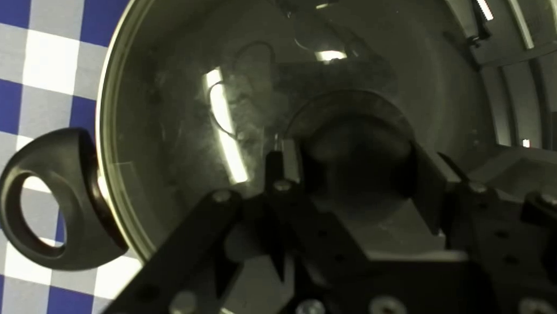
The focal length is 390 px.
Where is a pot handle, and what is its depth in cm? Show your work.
Location: (57, 159)
Edge pixels: (33, 141), (74, 269)
Size in pixels = sqrt((74 - 33)**2 + (269 - 141)**2) = 134 px
Actual size ~ 7.6 cm
Distance from the camera = focal length * actual size / size in pixels = 390 * 7.6 / 134 = 22.1 cm
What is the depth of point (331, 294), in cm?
8.0
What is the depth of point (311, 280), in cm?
9.0
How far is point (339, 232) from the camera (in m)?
0.097
